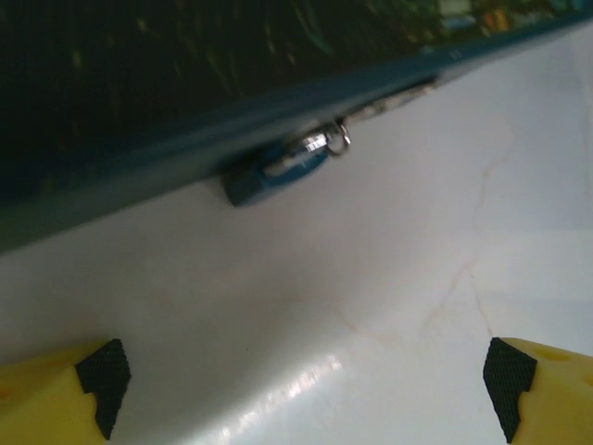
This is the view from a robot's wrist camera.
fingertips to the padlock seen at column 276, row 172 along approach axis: 1.5 cm
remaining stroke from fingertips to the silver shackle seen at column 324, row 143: 0.8 cm
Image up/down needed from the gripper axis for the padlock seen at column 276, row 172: up
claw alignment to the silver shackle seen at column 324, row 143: right 0.4 cm; up 5.3 cm
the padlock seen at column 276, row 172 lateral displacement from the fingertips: left 0.7 cm
